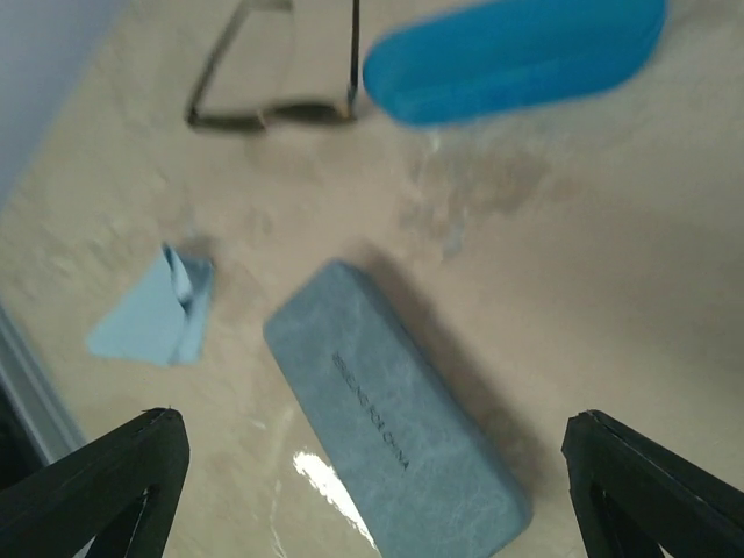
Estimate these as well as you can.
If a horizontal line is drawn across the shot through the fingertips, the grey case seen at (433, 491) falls below it.
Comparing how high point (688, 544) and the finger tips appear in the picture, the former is lower.
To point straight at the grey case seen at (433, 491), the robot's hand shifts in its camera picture down.
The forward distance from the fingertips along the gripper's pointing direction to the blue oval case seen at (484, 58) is 198 mm.
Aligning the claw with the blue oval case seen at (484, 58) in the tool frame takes 56 mm to the right and 70 mm up.
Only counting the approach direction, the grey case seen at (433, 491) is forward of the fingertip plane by 65 mm.
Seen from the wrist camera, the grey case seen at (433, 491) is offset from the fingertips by 25 mm to the right.
